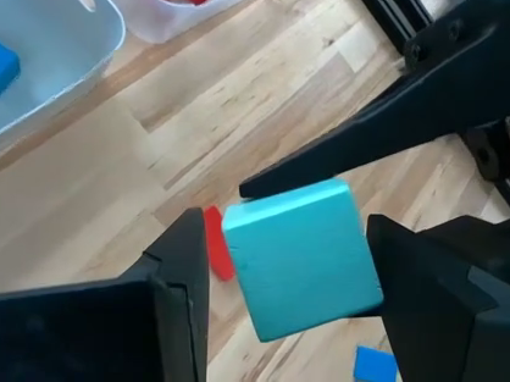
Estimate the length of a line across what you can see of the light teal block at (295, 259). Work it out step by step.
Physical size ≈ 3.1 cm
Edges: (236, 277), (366, 238)
Apparent size = √((366 - 236)² + (277 - 238)²) = 136 px
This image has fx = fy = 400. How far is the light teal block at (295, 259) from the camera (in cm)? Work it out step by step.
Depth = focal length × physical size / apparent size = 400 × 3.1 / 136 = 9.1 cm
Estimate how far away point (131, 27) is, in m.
0.34
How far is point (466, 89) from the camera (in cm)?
9.6
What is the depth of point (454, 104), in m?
0.10
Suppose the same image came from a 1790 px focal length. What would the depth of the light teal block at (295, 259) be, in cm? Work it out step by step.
Depth = focal length × physical size / apparent size = 1790 × 3.1 / 136 = 40.8 cm
